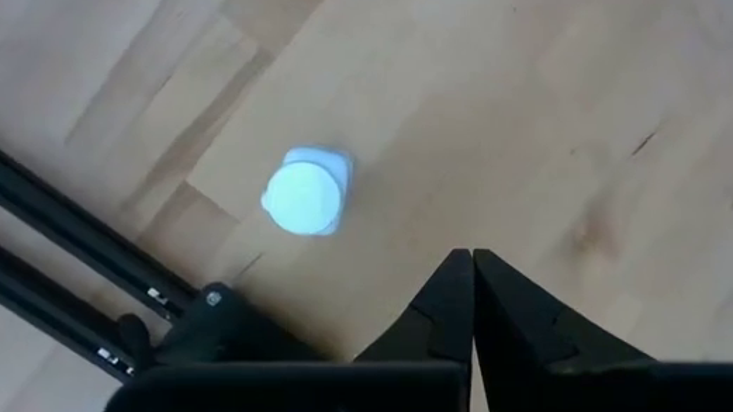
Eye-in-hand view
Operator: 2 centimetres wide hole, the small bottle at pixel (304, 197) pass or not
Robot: nope
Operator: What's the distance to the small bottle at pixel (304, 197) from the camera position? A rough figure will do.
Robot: approx. 24 centimetres
